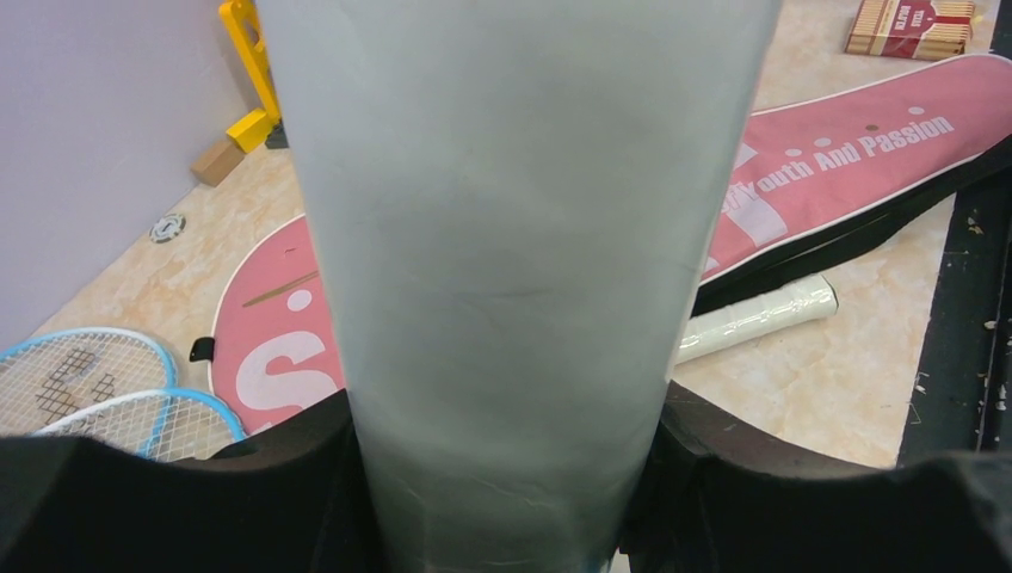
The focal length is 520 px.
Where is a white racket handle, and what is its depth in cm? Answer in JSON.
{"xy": [798, 303], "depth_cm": 34.4}
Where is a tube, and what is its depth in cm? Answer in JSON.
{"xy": [514, 128], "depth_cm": 5.5}
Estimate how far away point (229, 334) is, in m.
0.419
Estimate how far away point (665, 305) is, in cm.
7.3
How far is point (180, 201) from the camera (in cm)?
58.7
